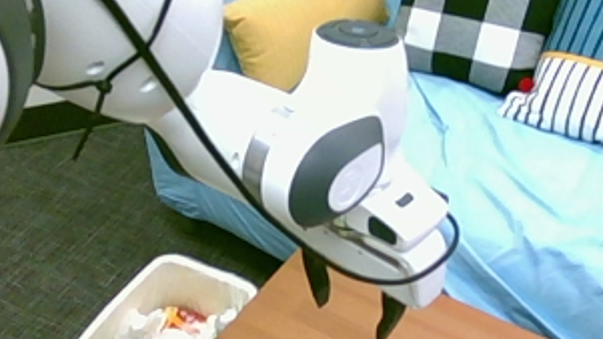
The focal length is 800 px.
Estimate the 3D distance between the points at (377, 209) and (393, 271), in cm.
7.7
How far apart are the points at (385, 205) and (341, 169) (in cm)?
11.2
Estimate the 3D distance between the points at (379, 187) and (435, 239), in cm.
7.3
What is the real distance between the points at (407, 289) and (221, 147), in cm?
23.8
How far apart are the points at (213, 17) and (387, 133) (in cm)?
27.9
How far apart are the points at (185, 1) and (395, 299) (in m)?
0.458
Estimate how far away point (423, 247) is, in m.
0.721
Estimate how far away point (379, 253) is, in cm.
76.0
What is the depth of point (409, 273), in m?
0.737
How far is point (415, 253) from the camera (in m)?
0.716
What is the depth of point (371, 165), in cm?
64.0
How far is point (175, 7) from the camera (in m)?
0.397
